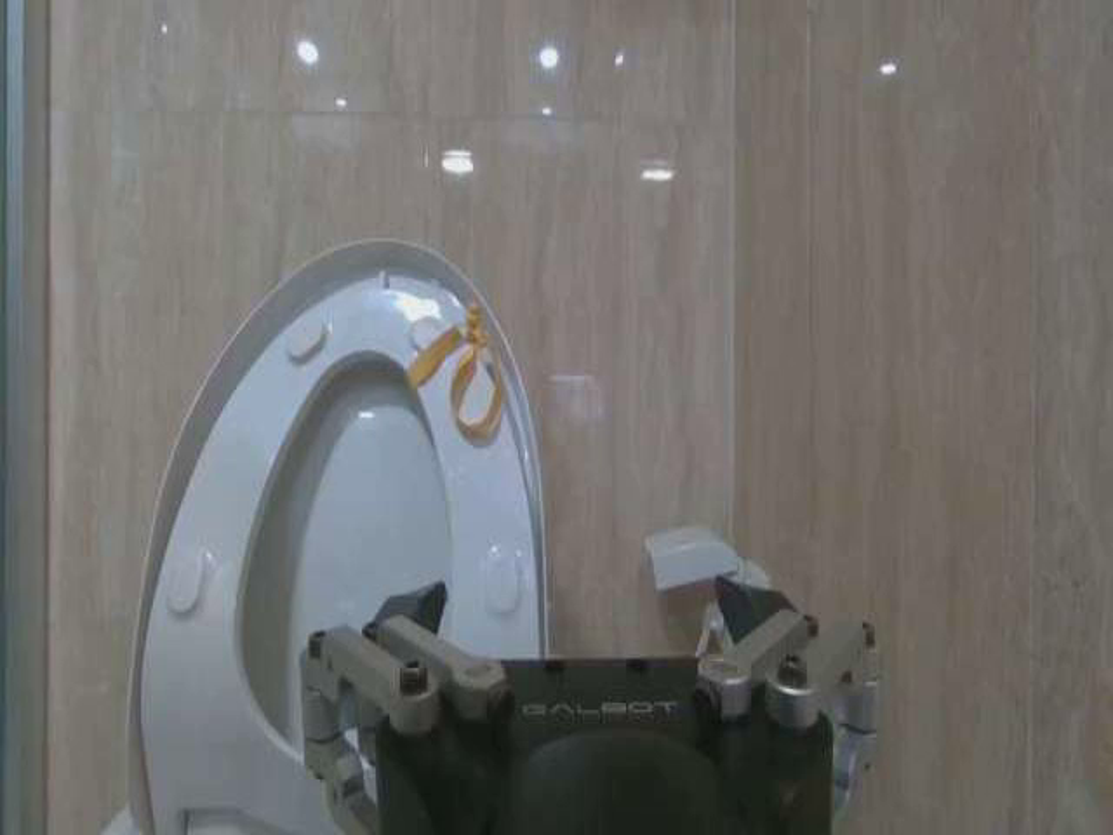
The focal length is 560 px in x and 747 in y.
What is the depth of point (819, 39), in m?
0.598
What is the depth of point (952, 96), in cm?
38.9
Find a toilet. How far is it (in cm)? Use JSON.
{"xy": [326, 486], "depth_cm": 60.6}
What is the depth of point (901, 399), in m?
0.439
